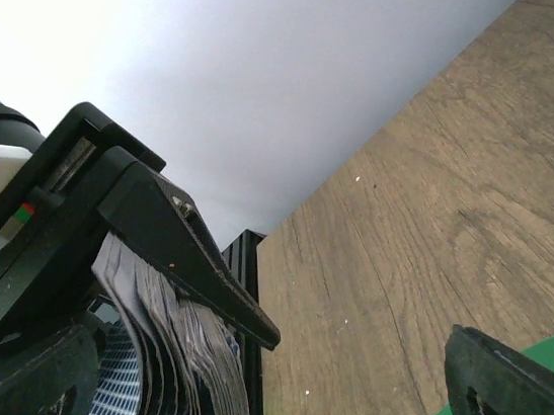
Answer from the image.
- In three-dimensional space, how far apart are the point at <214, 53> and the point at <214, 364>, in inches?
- About 19.6 inches
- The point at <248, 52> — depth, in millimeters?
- About 526 millimeters
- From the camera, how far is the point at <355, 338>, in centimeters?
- About 37.4 centimeters
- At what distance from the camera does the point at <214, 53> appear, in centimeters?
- About 52.5 centimeters
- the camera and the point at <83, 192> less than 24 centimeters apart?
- Yes
